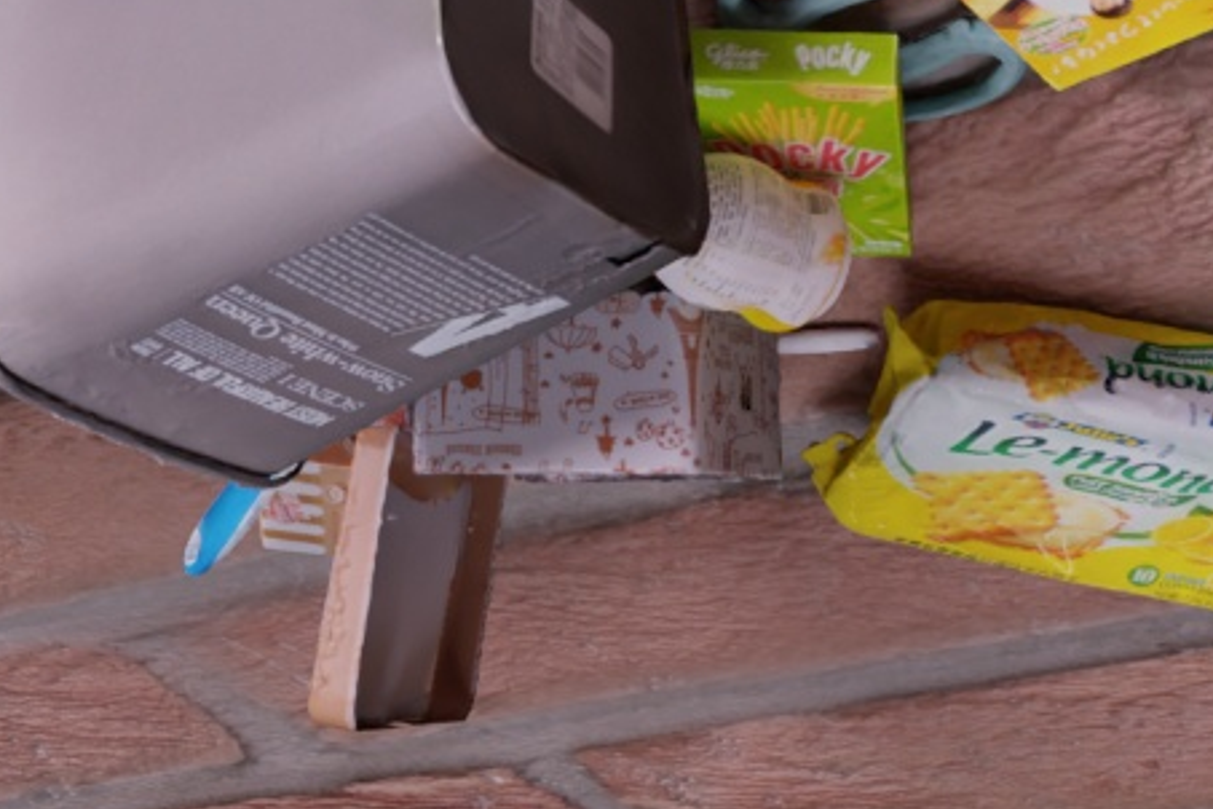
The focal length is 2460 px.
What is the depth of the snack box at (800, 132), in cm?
100.9
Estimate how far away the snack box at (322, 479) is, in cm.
123.5
